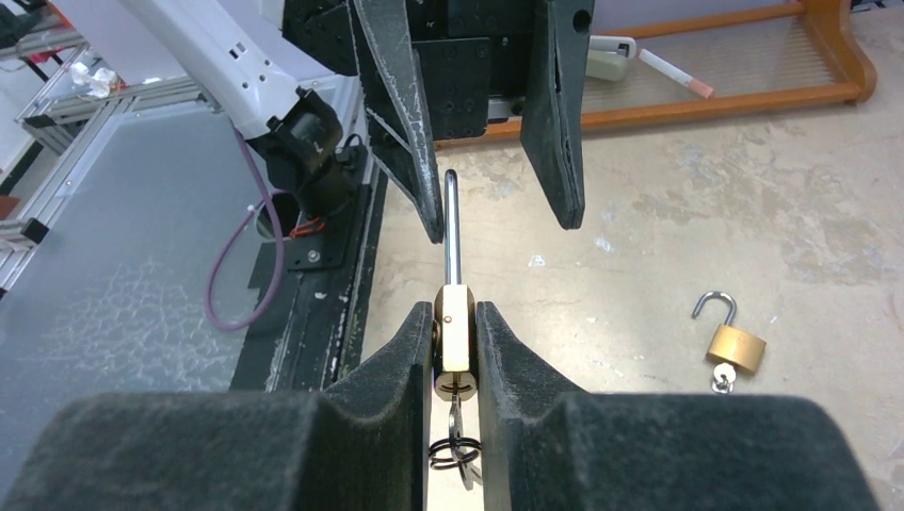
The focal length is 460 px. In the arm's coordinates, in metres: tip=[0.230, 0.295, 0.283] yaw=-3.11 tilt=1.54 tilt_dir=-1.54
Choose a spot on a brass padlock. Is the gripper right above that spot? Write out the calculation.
Brass padlock: at (736, 346)
Spot straight below the gripper: (455, 310)
Error right in the picture ≈ 0.175 m
Error up in the picture ≈ 0.093 m (measured parallel to the ground, though from here the point appears below the landing spot)
Picture right, in the arm's axes = (cos(yaw), sin(yaw)) = (cos(-3.11), sin(-3.11)) = (-1.000, -0.032)
Picture up, in the arm's axes = (-sin(yaw), cos(yaw)) = (0.032, -1.000)
Move = error right × picture right + error up × picture up = 0.175 × (-1.000, -0.032) + 0.093 × (0.032, -1.000) = (-0.172, -0.099) m
Goal = tip + move = (0.230, 0.295) + (-0.172, -0.099) = (0.058, 0.196) m
Length of the move = √((-0.172)² + (-0.099)²) = 0.198 m
Lined up (within 0.02 m)? 0.198 ≥ 0.02, so no
